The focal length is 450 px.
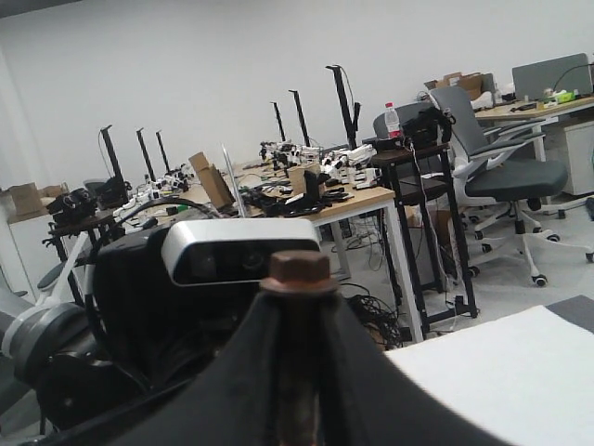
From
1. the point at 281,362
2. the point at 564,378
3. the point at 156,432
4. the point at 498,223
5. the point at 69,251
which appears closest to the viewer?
the point at 156,432

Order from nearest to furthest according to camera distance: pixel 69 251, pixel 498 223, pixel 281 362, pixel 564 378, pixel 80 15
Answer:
pixel 281 362 < pixel 564 378 < pixel 69 251 < pixel 498 223 < pixel 80 15

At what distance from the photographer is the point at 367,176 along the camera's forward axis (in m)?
2.016

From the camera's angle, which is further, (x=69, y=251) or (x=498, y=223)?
(x=498, y=223)

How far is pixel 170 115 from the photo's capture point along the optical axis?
445.3cm

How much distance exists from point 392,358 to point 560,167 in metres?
2.186

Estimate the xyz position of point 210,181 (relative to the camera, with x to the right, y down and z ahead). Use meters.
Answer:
(-0.412, -0.095, 2.140)

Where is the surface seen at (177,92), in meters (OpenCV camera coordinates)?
(-1.164, -1.059, 4.428)

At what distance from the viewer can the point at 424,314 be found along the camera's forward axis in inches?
84.60

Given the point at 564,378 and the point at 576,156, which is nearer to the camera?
the point at 564,378

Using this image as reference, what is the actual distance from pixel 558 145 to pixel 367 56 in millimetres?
1917

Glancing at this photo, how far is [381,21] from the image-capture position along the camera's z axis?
14.325 ft

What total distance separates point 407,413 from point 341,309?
39 millimetres

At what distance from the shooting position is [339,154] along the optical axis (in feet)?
6.851

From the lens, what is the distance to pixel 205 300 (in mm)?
231

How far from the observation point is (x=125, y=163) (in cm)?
449.6

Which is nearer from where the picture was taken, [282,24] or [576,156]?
[576,156]

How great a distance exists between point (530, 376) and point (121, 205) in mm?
2656

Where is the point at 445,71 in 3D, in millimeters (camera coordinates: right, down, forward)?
(1431, -1261, 4421)

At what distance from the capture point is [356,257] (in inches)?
129.34

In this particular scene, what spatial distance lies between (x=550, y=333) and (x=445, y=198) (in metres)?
1.829

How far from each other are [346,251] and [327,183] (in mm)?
1459

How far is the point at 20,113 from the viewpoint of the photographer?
4388 mm
